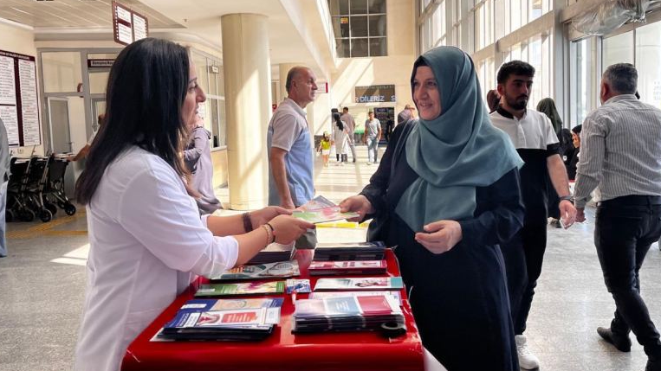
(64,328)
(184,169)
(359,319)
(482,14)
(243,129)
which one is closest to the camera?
(359,319)

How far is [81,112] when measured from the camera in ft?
45.8

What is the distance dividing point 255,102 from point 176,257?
8635mm

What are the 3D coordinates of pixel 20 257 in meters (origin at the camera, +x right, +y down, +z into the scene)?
(-3.42, 0.79, 6.64)

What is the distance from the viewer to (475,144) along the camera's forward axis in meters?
2.10

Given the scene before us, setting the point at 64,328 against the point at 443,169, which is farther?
the point at 64,328

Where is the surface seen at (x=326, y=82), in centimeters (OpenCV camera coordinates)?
(-18, -440, 2570)

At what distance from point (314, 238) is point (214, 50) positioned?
43.7 ft

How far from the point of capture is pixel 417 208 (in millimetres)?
2123

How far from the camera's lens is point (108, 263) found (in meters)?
1.57

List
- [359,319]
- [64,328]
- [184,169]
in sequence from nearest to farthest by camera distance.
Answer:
[359,319] < [184,169] < [64,328]

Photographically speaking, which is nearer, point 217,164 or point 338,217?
point 338,217

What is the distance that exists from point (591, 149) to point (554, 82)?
7662 mm

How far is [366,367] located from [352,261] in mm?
747

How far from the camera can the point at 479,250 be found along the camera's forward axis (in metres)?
2.04

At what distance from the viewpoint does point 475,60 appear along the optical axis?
16.5 meters

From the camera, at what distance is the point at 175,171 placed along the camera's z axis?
5.53 ft

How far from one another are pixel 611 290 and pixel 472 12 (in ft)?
51.6

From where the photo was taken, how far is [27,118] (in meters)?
12.1

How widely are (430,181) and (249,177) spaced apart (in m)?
8.19

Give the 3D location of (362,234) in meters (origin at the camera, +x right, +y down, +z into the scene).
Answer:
(0.40, 0.62, 7.48)

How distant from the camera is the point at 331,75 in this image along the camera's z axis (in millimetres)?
29474

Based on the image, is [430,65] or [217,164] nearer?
[430,65]
